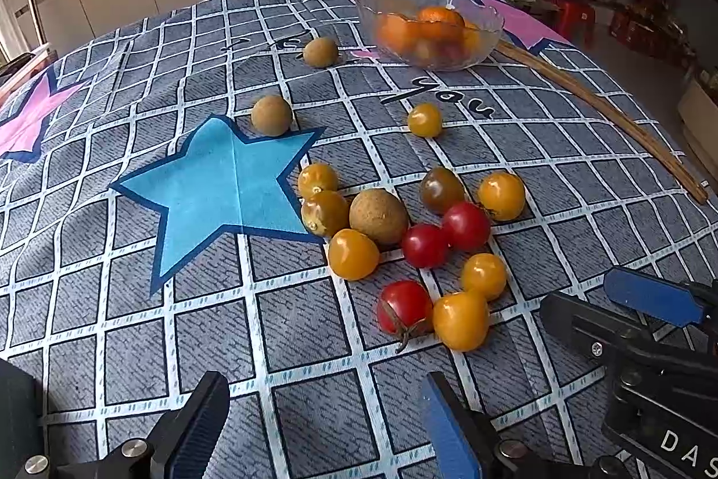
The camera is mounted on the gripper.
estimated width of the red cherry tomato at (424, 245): 2.0 cm
